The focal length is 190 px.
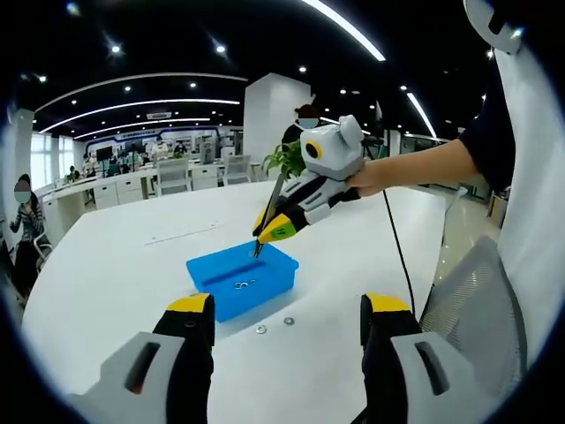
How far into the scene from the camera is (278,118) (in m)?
3.191

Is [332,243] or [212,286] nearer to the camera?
[212,286]

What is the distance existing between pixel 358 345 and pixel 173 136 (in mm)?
6275

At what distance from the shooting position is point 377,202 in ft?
3.097

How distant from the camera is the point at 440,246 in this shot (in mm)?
452

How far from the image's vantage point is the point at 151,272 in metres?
0.312

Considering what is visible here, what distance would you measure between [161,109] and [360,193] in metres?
6.108

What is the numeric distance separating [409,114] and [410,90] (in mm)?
1403

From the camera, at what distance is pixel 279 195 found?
0.278 meters

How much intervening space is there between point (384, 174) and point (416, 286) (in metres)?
0.252

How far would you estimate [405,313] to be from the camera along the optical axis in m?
0.075

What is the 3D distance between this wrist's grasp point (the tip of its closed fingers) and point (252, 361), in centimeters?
14.8

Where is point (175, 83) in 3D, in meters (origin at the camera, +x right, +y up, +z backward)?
(-2.505, 2.929, -2.876)

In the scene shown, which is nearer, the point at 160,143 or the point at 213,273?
the point at 213,273

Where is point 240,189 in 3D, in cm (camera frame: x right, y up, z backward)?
(-27.7, 14.4, -110.5)

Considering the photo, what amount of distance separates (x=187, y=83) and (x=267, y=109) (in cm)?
217.2

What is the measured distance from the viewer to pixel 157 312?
0.221 meters

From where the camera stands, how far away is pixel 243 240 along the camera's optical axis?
0.492 meters

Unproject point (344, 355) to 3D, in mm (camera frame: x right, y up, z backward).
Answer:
(77, -188, -184)

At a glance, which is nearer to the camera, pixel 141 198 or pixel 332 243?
pixel 332 243

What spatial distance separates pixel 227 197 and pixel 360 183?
2.574ft

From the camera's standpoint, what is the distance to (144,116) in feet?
12.516

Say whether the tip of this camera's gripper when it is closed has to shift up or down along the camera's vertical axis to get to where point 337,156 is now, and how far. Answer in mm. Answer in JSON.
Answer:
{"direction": "up", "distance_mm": 128}

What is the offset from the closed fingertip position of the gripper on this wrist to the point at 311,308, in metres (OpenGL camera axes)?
(0.037, -0.097, -0.158)

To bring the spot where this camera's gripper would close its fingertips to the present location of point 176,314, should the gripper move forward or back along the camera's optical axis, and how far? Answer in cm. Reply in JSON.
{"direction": "back", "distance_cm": 4.3}

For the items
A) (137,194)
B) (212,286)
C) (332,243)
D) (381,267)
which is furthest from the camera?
(137,194)

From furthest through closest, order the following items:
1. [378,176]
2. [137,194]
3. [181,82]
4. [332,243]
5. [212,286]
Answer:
1. [181,82]
2. [137,194]
3. [332,243]
4. [212,286]
5. [378,176]
